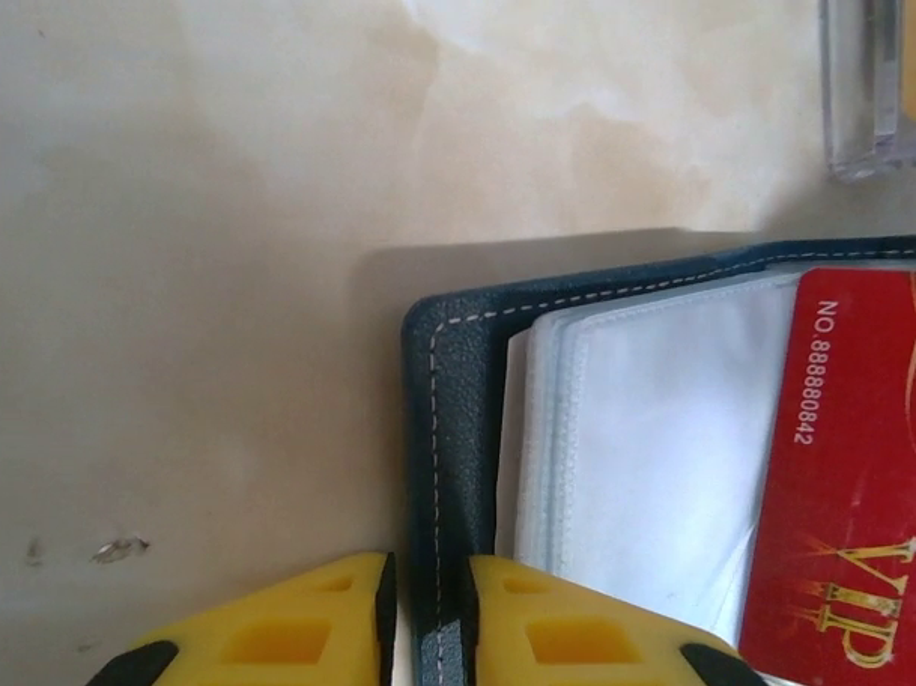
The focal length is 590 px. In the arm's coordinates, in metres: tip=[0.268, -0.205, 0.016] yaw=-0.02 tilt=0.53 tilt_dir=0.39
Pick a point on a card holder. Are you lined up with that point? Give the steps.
Card holder: at (456, 334)
Where the gripper would land: (429, 582)
Error right in the picture ≈ 0.002 m
Error up in the picture ≈ 0.040 m
Picture right, in the arm's axes = (cos(yaw), sin(yaw)) = (cos(-0.02), sin(-0.02)) = (1.000, -0.020)
Picture up, in the arm's axes = (-sin(yaw), cos(yaw)) = (0.020, 1.000)
Move = error right × picture right + error up × picture up = 0.002 × (1.000, -0.020) + 0.040 × (0.020, 1.000) = (0.003, 0.040) m
Target = tip + move = (0.268, -0.205) + (0.003, 0.040) = (0.271, -0.165) m
Length of the move = √(0.003² + 0.040²) = 0.040 m
Lined up (within 0.02 m)? 0.040 ≥ 0.02, so no
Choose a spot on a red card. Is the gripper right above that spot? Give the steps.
Red card: at (831, 605)
Where the gripper would land: (429, 582)
Error right in the picture ≈ 0.073 m
Error up in the picture ≈ -0.016 m
Picture right, in the arm's axes = (cos(yaw), sin(yaw)) = (cos(-0.02), sin(-0.02)) = (1.000, -0.020)
Picture up, in the arm's axes = (-sin(yaw), cos(yaw)) = (0.020, 1.000)
Move = error right × picture right + error up × picture up = 0.073 × (1.000, -0.020) + (-0.016) × (0.020, 1.000) = (0.073, -0.017) m
Target = tip + move = (0.268, -0.205) + (0.073, -0.017) = (0.341, -0.222) m
Length of the move = √(0.073² + (-0.017)²) = 0.075 m
Lined up (within 0.02 m)? 0.075 ≥ 0.02, so no
